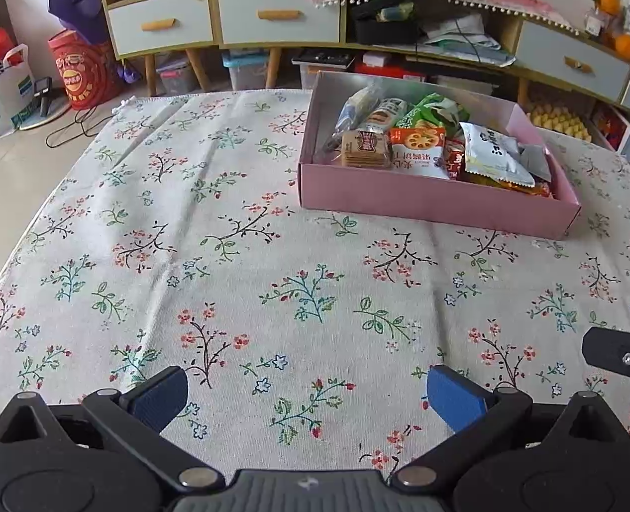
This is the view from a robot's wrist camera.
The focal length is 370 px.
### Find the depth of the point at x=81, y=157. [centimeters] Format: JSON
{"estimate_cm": 36.7}

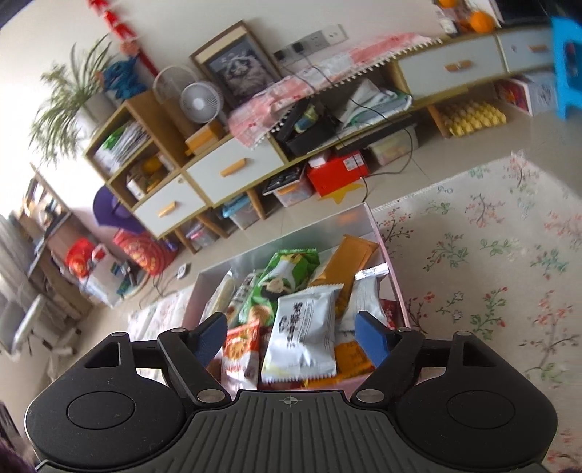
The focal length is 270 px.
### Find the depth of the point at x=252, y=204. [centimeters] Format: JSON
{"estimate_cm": 115.2}

